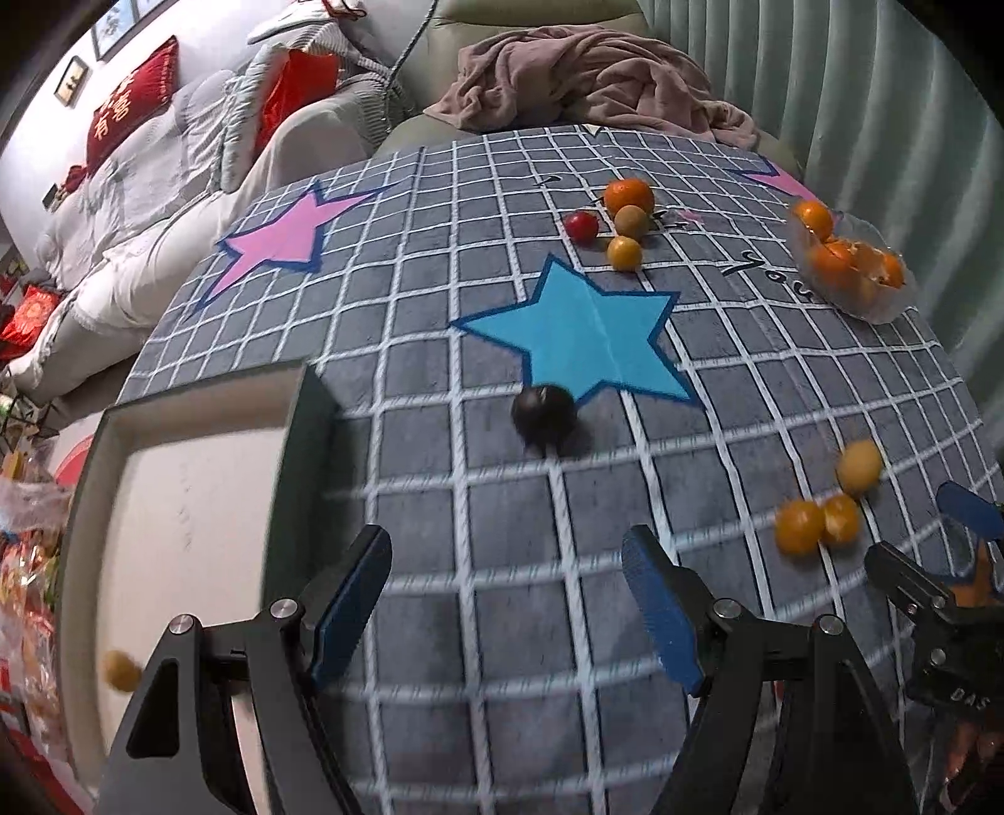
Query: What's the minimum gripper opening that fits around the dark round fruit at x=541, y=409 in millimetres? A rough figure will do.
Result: 26mm, roughly.
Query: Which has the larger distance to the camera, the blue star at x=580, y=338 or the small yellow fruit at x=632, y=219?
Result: That would be the small yellow fruit.
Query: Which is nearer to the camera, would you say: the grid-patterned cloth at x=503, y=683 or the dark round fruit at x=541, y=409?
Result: The grid-patterned cloth is in front.
